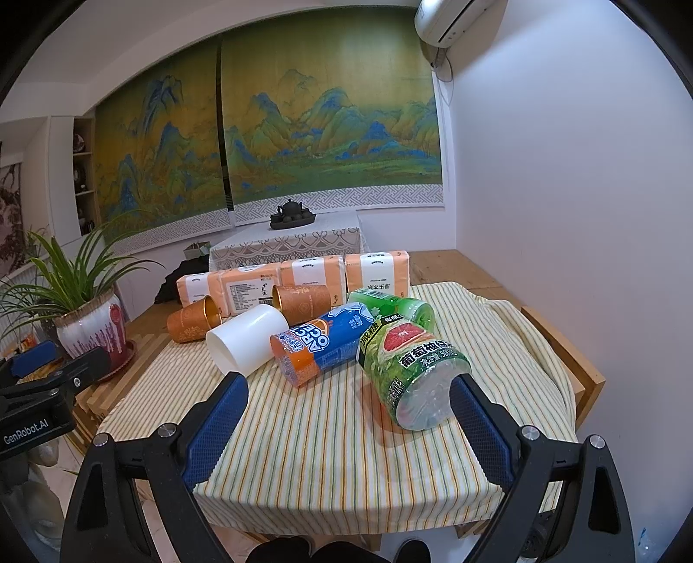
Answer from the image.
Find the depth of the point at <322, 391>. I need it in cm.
29.6 cm or so.
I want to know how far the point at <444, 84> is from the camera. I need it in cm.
I'd estimate 130.3 cm.
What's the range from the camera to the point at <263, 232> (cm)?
The point at <263, 232> sits about 129.9 cm away.
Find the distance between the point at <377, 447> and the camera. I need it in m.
Its depth is about 0.219 m.
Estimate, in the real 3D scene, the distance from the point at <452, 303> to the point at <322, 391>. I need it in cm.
Estimated: 28.4 cm.
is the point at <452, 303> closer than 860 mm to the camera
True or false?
True
